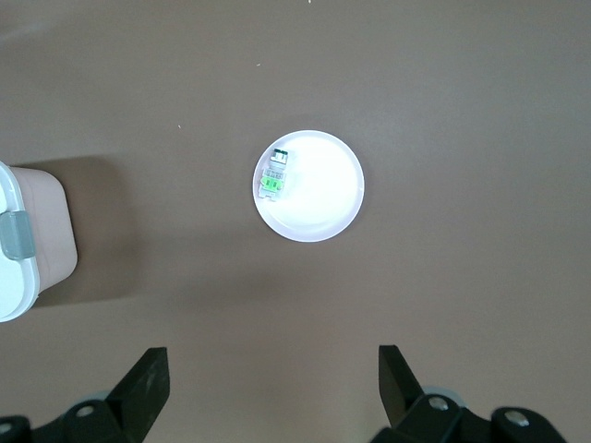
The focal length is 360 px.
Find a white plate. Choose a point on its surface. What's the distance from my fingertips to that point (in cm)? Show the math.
Where the fingertips would meet: pixel (273, 353), depth ≈ 16.4 cm
White plate: pixel (319, 203), depth ≈ 60.8 cm
Forward = object depth - fingertip depth = 60.8 - 16.4 = 44.4 cm
Right of the fingertips ≈ 4.7 cm
Down from the fingertips ≈ -9.3 cm
Distance = √(forward² + right² + down²) = √(44.4² + 4.7² + (-9.3)²) = 45.6 cm
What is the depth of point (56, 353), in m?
0.666
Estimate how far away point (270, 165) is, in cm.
58.0
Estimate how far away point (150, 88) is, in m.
0.595
